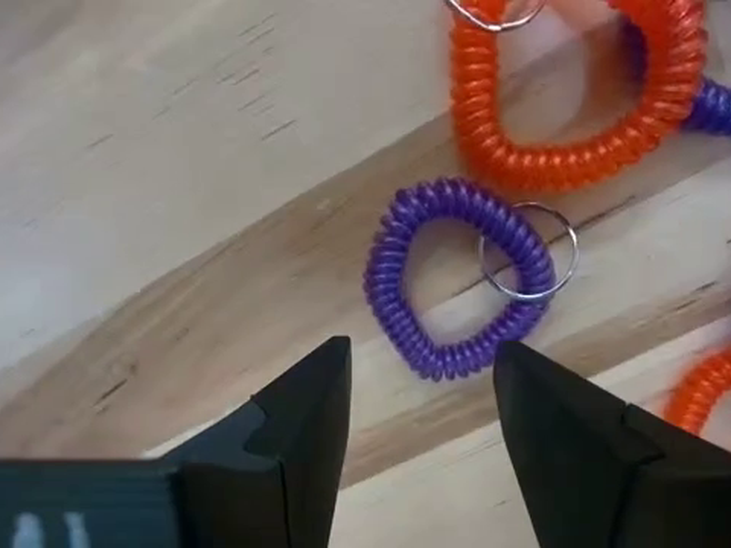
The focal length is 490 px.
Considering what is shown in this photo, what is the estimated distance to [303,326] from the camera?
133mm

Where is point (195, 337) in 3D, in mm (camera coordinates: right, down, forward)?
(-45, 17, 134)

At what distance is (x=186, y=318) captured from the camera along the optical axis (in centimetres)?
13.2

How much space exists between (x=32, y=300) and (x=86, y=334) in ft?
0.050

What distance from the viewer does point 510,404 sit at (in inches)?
3.71

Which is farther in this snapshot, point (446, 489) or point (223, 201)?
point (446, 489)

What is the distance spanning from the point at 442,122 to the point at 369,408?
81mm

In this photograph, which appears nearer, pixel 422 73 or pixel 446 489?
pixel 422 73

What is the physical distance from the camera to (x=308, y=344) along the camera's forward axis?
0.135 m

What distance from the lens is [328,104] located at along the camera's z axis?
112 millimetres

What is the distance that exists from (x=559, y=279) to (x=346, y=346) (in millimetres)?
62

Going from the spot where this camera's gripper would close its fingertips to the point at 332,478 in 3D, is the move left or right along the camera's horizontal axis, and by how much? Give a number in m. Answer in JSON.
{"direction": "left", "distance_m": 0.021}

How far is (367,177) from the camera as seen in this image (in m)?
0.118

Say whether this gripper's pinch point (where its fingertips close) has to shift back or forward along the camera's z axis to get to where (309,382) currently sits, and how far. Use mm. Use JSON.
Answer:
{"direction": "back", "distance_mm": 28}

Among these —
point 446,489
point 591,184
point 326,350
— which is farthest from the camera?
point 446,489

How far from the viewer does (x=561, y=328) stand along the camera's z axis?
132 millimetres

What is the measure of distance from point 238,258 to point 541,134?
0.079 metres

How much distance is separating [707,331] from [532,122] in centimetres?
7.9

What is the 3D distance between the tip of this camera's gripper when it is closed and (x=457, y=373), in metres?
0.028

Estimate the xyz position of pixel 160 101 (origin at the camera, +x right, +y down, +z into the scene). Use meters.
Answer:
(-0.046, -0.039, 0.112)

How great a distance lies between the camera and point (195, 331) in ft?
0.439

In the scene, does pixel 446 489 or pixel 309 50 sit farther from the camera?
pixel 446 489

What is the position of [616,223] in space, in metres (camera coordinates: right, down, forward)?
(0.064, -0.013, 0.124)

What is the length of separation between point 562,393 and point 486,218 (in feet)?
0.165

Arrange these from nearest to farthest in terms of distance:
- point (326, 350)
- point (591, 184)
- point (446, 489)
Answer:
point (326, 350)
point (591, 184)
point (446, 489)

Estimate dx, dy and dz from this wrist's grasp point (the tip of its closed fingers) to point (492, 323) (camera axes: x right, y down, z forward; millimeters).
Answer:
(19, -7, 22)

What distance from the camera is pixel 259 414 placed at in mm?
69
